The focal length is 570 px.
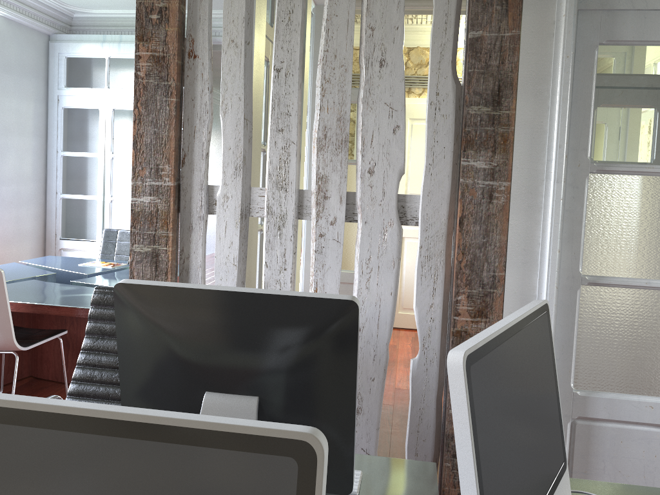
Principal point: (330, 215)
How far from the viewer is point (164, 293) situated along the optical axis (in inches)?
43.2

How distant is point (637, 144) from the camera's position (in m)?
2.05

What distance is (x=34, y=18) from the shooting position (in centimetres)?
543

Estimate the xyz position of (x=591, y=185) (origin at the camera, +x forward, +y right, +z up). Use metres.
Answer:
(2.08, 0.95, 0.11)

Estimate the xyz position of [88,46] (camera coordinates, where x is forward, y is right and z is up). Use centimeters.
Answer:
(568, -240, 168)

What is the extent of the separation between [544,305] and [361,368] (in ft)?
4.06

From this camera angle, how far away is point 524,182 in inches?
81.0

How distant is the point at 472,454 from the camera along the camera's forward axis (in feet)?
2.37

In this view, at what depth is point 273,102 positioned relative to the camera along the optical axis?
2219 mm

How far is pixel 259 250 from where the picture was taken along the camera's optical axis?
3.13 meters

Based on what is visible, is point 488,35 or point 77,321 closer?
point 488,35

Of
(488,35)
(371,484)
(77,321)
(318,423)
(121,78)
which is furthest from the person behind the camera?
(121,78)

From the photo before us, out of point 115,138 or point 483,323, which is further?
point 115,138

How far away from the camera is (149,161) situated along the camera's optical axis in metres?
2.26

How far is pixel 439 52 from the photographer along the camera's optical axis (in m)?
2.12

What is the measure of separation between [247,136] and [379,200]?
1.89 ft

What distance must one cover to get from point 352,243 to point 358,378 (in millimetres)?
2375

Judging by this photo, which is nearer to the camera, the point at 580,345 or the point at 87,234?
the point at 580,345

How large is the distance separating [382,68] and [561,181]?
0.77 metres

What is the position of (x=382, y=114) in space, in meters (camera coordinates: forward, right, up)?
(2.16, 0.20, 0.38)

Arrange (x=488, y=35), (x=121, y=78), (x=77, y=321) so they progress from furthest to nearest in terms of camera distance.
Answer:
(x=121, y=78) > (x=77, y=321) > (x=488, y=35)

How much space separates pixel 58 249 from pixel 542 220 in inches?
205

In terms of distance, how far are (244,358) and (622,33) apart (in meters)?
1.78
